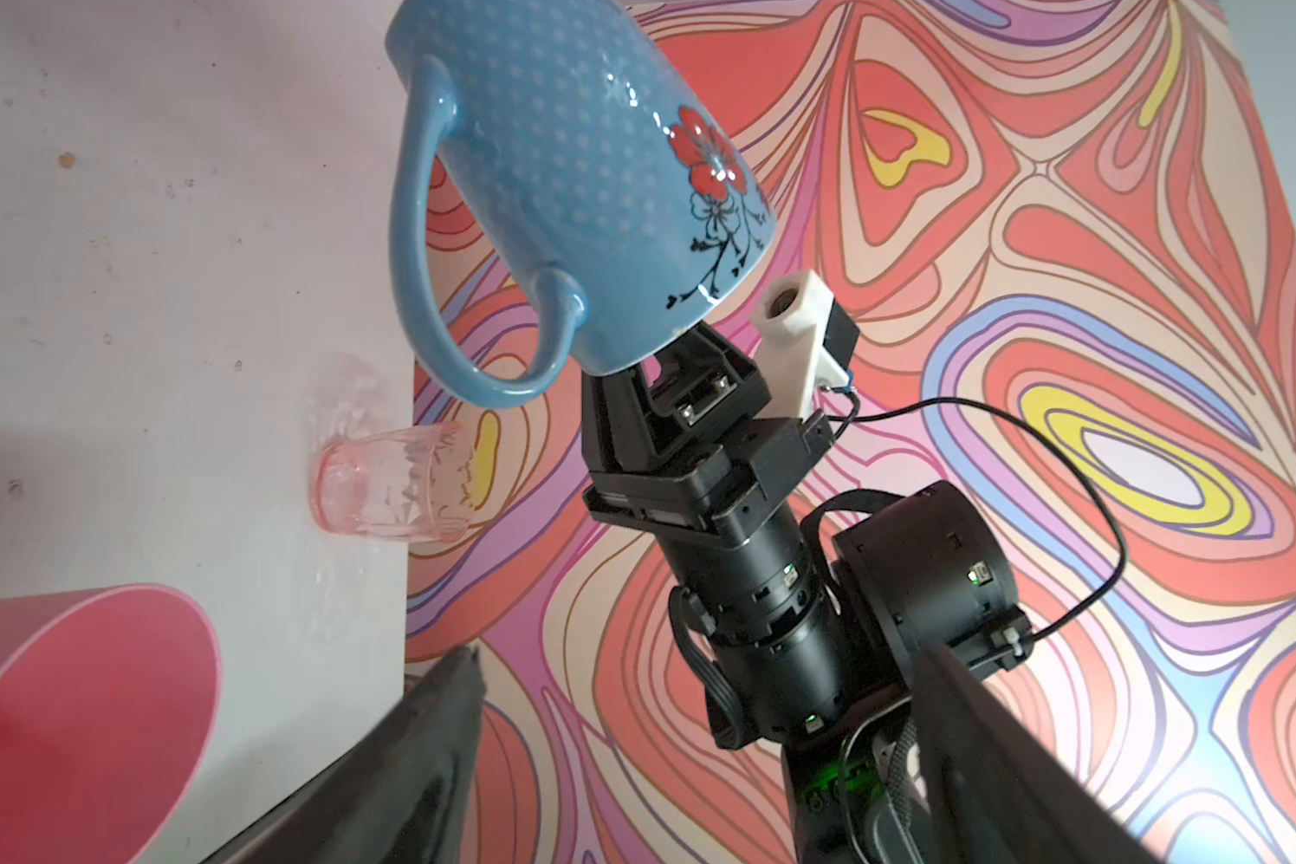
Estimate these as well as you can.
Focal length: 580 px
Q1. Suppose a light puff of air blows the blue mug slightly toward the camera's left. Do the blue mug and the pink tumbler end up closer together or further apart?
A1. closer together

Q2. After swapping the blue mug with the pink tumbler, is the pink tumbler on the right or left side of the blue mug, as seen by the camera?
A2. right

